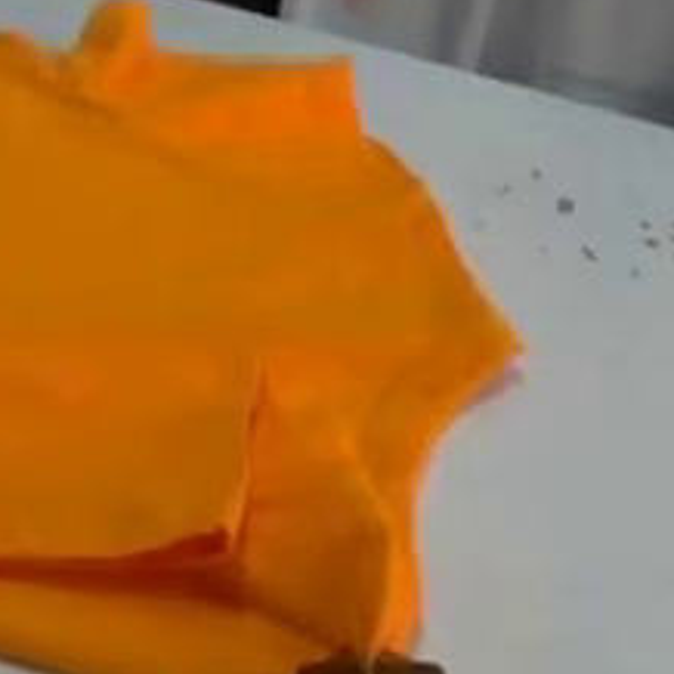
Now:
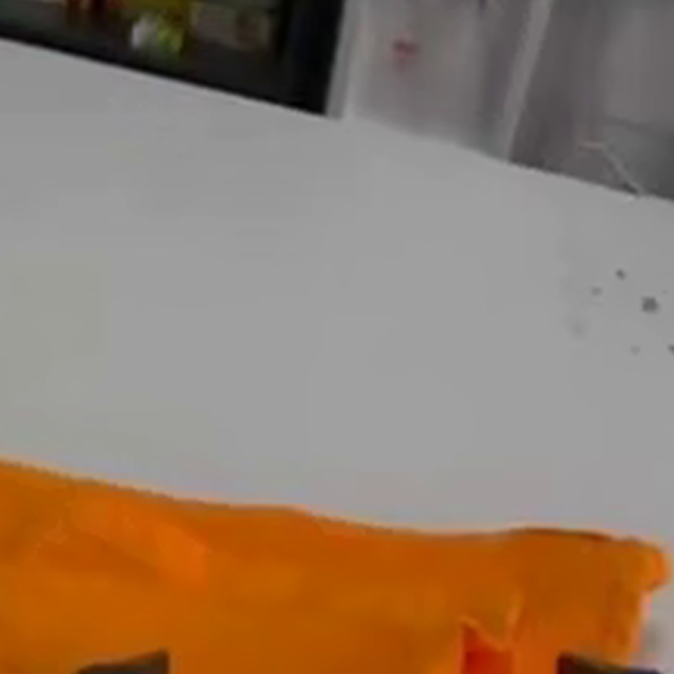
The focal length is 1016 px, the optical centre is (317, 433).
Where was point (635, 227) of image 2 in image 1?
[561, 129]
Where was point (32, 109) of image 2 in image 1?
out of view
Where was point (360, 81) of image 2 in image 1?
[309, 17]
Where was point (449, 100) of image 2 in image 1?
[402, 38]
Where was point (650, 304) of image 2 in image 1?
[566, 205]
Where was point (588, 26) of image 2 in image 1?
out of view
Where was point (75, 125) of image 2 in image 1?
out of view
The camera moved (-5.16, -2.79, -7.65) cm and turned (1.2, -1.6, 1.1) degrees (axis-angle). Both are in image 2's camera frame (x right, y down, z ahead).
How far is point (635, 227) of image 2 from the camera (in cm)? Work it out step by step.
Match in image 1: (561, 129)
Lens distortion: small
Corrected for the turn = (561, 129) rotated by (-1.2, 1.6, -1.1) degrees = (584, 145)
Parallax in y = 145 − 227 = -82 px
Pixels from centre = 145 − 433 = -288 px
Depth = (focal length × move down − pixels from centre × move ahead) ÷ parallax = (1016 × (-2.79) − (-288) × (-7.65)) ÷ (-82) = (-2834.64 − 2203.2) ÷ (-82) = -5037.84 ÷ (-82) = 61.4 cm
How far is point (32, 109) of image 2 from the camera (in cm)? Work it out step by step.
Match in image 1: out of view, so can't triangulate
Estimated depth ≈ 60.1 cm
